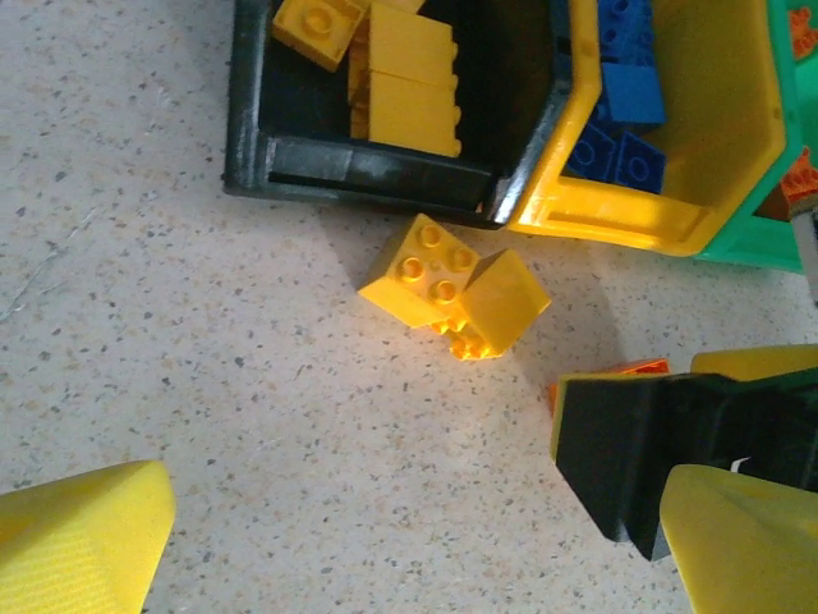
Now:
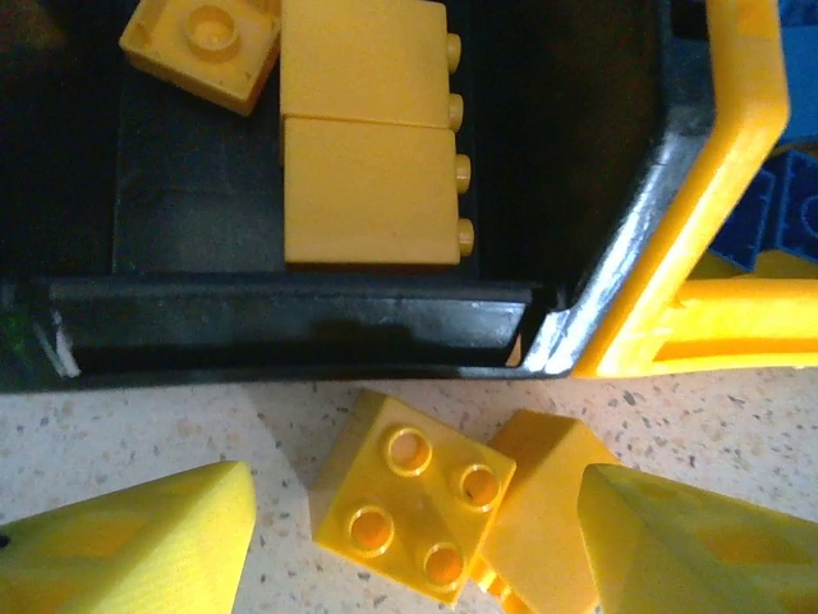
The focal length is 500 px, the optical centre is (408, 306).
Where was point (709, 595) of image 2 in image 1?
on the gripper
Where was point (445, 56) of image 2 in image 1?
[450, 53]
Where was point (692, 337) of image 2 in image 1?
[566, 208]
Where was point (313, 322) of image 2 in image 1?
[387, 171]
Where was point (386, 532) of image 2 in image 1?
[421, 271]
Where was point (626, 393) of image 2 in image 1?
[534, 262]
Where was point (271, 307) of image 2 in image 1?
[370, 158]
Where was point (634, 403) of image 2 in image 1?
[538, 269]
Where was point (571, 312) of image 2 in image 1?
[509, 182]
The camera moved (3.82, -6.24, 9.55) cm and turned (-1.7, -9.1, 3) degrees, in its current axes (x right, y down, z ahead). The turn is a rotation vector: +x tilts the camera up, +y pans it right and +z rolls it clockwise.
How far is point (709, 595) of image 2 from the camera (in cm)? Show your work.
In image 1: it moves with the camera, so can't triangulate
Estimated depth ≈ 5.5 cm
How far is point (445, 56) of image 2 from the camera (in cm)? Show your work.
In image 1: (450, 53)
Lens distortion: small
Corrected for the turn = (450, 53) rotated by (1.7, 9.1, -3) degrees = (519, 23)
Parallax in x = 519 - 445 = 74 px
Pixels from centre = 519 - 408 = 111 px
Depth = (focal length × move right - pixels from centre × move ahead) / parallax = (500 × 3.82 - 111 × 9.55) / 74 = (1910 - 1060.05) / 74 = 849.95 / 74 = 11.5 cm
